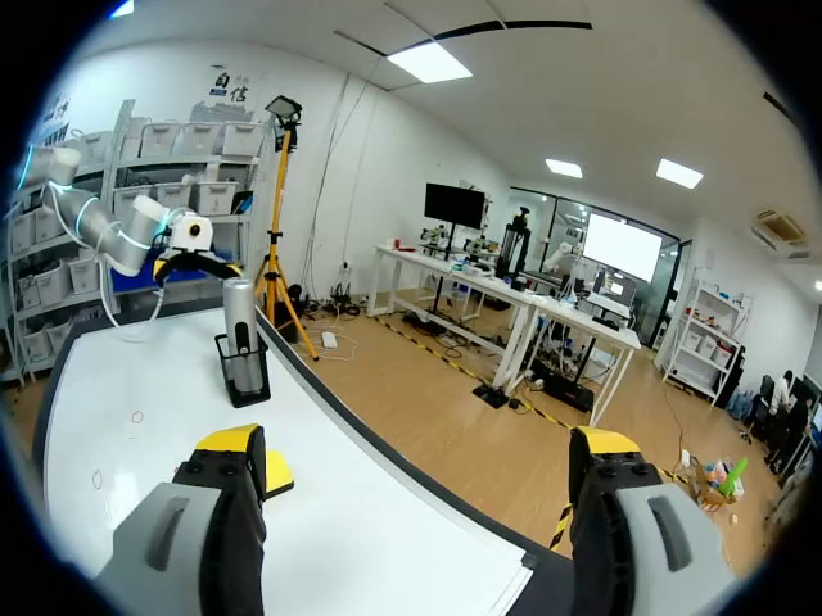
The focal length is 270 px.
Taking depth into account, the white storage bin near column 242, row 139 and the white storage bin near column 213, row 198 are 43.5 centimeters apart.
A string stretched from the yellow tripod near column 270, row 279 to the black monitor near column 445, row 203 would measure 169.9 centimeters.
